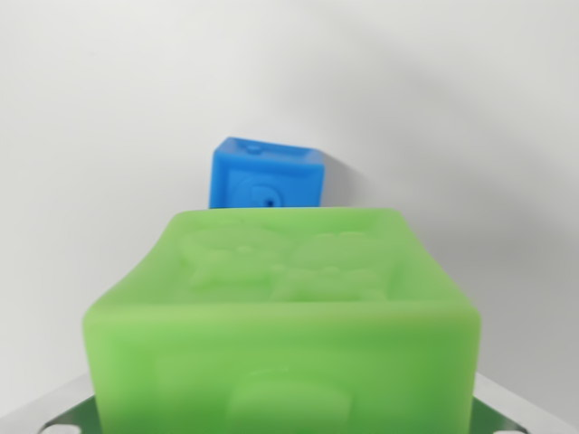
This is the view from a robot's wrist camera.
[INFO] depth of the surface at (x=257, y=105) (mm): 259
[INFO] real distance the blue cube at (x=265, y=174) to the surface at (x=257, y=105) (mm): 58
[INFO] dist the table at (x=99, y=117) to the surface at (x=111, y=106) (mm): 10
